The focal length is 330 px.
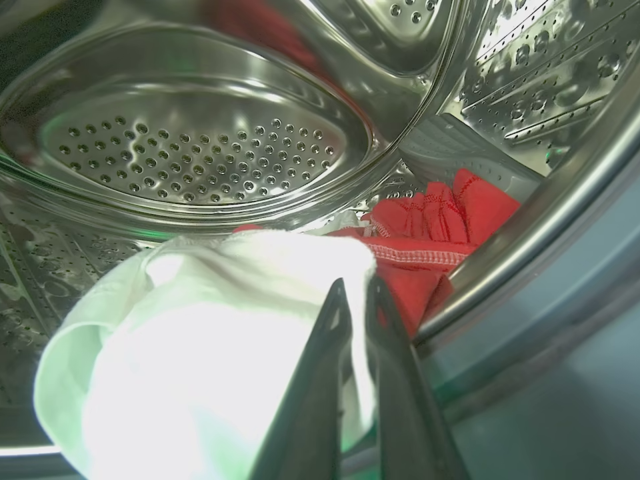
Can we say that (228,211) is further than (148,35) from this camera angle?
Yes

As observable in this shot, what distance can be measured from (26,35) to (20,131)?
89mm

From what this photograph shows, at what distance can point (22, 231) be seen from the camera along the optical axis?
307 millimetres

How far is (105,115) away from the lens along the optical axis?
32.4 cm

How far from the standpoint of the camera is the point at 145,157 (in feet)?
1.15

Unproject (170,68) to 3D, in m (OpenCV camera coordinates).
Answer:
(-0.133, -0.153, 0.310)

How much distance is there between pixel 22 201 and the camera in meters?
0.32

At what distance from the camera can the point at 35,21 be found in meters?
0.26

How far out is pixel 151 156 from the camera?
0.35 meters

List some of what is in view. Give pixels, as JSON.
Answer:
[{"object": "bunched white garment", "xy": [198, 347]}]

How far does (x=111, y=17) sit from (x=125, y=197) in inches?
6.59

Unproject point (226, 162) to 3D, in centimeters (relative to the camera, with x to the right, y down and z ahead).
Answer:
(-9.8, -8.2, 36.3)

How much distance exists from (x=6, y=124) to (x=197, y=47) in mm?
181

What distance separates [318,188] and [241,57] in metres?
0.15

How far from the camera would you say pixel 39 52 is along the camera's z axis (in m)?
0.28

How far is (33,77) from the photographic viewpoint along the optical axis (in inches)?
11.35
